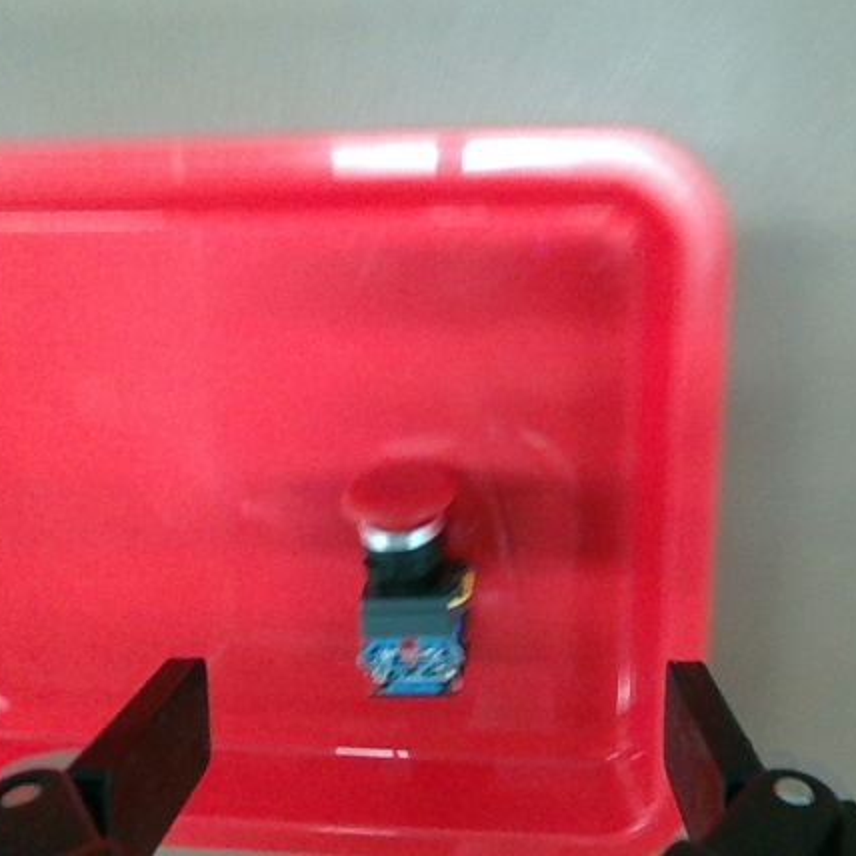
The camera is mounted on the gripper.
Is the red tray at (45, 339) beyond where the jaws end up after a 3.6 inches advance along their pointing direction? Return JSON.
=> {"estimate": true}
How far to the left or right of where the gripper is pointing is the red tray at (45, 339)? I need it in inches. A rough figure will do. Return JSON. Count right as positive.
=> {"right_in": -6}
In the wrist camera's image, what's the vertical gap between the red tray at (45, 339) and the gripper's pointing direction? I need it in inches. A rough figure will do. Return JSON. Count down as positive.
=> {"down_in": -3}
